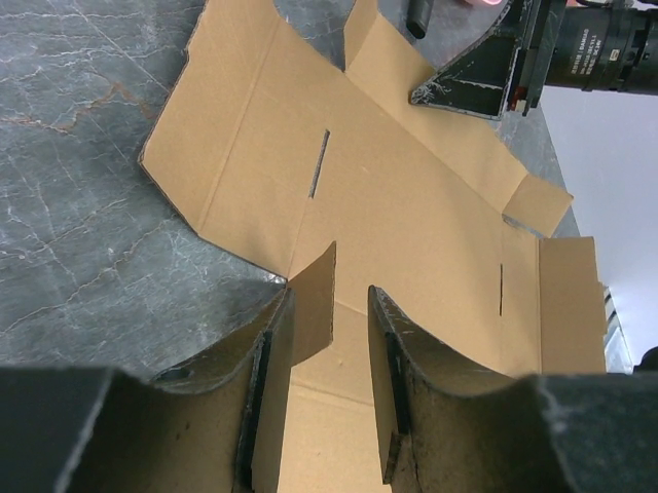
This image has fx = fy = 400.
Relative to the camera, point column 150, row 145 sits at a depth of 200 millimetres.
From the viewpoint, point column 363, row 308 is farther than point column 297, row 466 by approximately 63 millimetres.
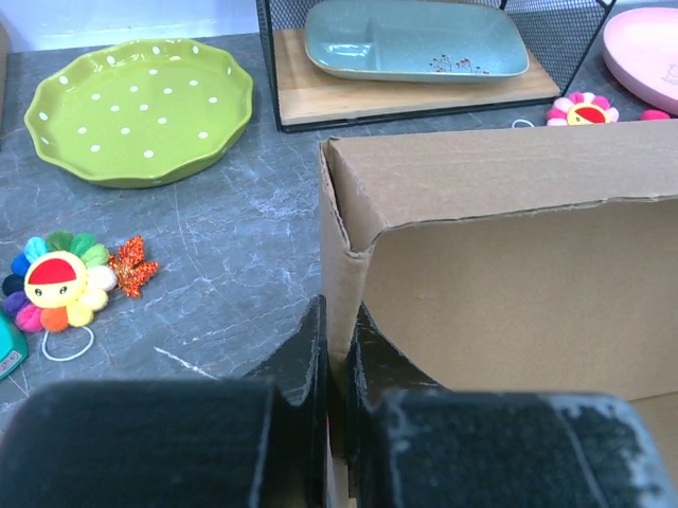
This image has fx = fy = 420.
Relative to the camera, point column 139, row 123 sits at a depth of 373 millimetres.
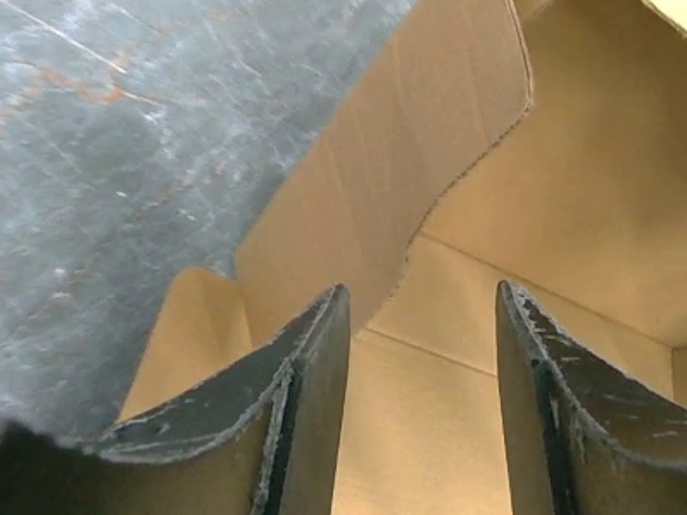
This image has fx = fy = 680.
Relative to the camera, point column 651, row 434 sits at a depth of 74 millimetres.
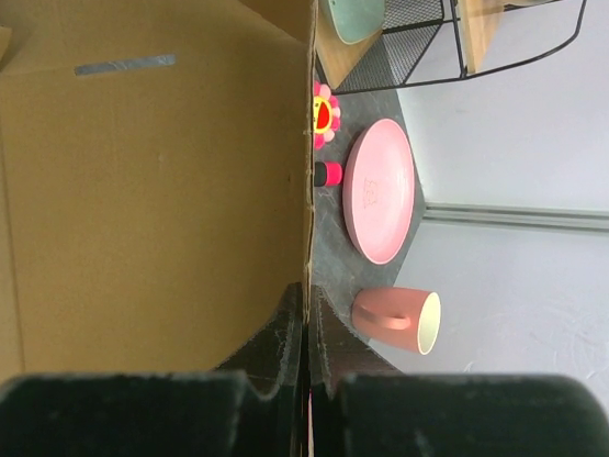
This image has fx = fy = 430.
Relative to the camera, point column 500, row 357 sits at a depth of 596 millimetres.
